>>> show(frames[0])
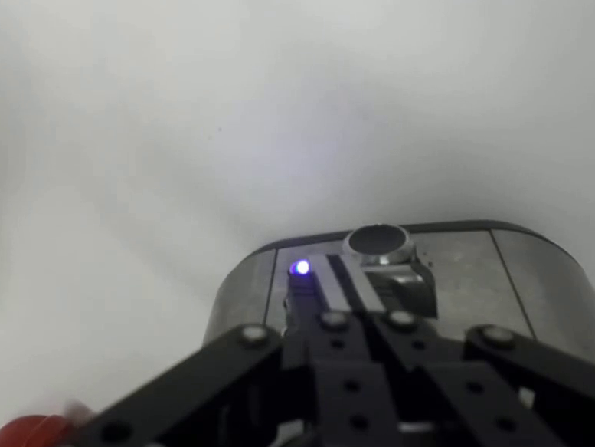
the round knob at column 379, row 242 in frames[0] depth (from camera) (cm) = 19.3
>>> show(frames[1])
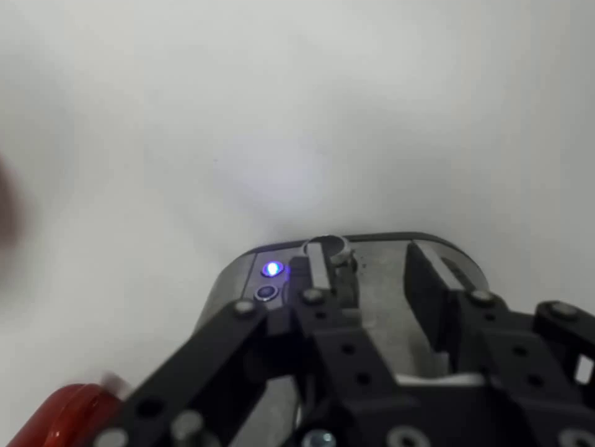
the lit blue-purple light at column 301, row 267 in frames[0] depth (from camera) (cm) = 17.4
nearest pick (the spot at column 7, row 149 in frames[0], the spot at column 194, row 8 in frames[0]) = spot at column 194, row 8 in frames[0]
